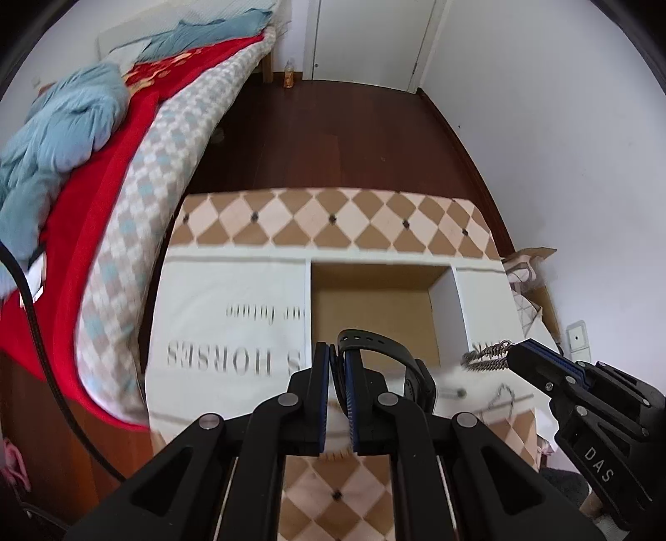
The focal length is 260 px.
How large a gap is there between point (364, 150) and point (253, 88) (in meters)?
1.112

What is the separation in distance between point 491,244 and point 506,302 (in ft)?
0.380

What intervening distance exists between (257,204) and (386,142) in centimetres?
113.4

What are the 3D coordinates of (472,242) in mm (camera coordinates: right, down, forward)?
(247, -72, 408)

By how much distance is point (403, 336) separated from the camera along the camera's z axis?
0.320 m

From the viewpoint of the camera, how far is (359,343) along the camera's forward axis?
0.122 m

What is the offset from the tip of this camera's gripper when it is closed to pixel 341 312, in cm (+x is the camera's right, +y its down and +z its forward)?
(0.9, 0.4, 19.5)

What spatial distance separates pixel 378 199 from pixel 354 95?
1.597 meters

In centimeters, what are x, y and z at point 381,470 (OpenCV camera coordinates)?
(5.7, 22.8, 24.4)

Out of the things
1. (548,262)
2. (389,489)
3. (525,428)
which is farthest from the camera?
(548,262)

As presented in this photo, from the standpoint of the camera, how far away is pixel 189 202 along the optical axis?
1.232 feet

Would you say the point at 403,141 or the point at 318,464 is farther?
the point at 403,141

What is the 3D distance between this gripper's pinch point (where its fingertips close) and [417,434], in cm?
7.7

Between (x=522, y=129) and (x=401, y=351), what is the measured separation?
122.9 centimetres

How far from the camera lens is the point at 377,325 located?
32.4 centimetres

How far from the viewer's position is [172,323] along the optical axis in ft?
0.948

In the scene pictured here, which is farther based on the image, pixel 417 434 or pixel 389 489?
pixel 389 489

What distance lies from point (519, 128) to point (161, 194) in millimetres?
1316

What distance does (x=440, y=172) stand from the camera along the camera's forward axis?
1.187 metres

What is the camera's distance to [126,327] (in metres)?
0.296

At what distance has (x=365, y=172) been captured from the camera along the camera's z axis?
43.07 inches

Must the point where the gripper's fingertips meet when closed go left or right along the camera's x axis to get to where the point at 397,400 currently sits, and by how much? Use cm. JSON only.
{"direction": "right", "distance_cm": 2.0}

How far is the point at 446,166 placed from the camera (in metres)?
1.223

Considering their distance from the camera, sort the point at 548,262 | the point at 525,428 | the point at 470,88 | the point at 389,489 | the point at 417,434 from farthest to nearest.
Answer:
1. the point at 470,88
2. the point at 548,262
3. the point at 525,428
4. the point at 389,489
5. the point at 417,434

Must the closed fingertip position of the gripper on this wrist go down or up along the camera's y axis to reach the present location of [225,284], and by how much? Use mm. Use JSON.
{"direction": "up", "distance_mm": 32}

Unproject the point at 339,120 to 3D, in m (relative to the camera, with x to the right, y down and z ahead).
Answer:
(0.026, -0.942, 1.278)

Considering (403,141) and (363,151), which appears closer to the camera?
(363,151)
